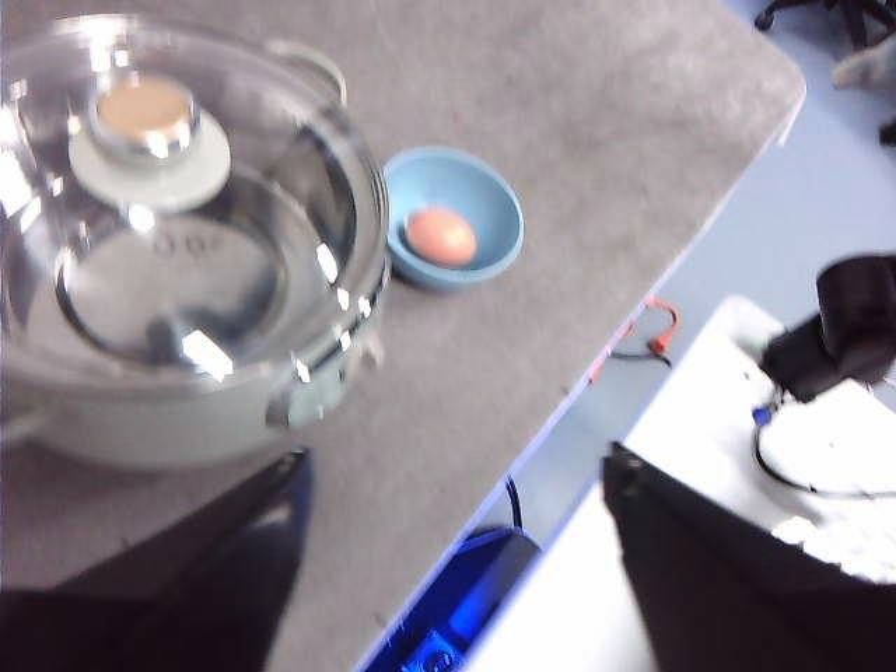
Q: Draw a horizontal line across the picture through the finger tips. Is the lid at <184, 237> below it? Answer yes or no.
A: no
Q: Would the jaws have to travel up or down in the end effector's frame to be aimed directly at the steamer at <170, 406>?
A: down
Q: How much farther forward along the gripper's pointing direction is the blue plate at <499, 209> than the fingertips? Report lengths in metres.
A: 0.395 m
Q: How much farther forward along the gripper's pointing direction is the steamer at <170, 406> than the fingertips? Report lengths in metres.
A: 0.151 m
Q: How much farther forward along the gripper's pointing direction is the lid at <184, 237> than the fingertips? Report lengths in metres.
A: 0.306 m
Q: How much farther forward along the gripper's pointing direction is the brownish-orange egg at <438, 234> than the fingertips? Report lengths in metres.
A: 0.371 m
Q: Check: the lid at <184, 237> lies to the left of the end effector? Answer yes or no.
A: yes
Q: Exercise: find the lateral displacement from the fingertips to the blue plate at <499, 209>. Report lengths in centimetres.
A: right: 3.2 cm
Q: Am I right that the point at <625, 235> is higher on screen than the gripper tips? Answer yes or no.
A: yes
